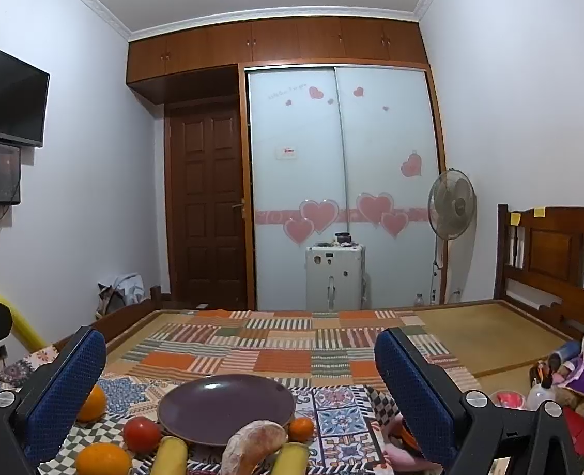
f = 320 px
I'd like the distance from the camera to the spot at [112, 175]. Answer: Looking through the camera, the spot at [112, 175] is about 2.12 m away.
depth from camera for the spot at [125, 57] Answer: The spot at [125, 57] has a depth from the camera of 2.20 m.
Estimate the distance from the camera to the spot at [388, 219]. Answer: Looking through the camera, the spot at [388, 219] is about 2.30 m away.
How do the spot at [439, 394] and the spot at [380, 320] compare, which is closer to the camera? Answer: Of the spot at [439, 394] and the spot at [380, 320], the shallower in depth is the spot at [439, 394].
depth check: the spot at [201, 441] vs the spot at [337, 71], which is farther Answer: Comparing the spot at [201, 441] with the spot at [337, 71], the object at greater depth is the spot at [337, 71].
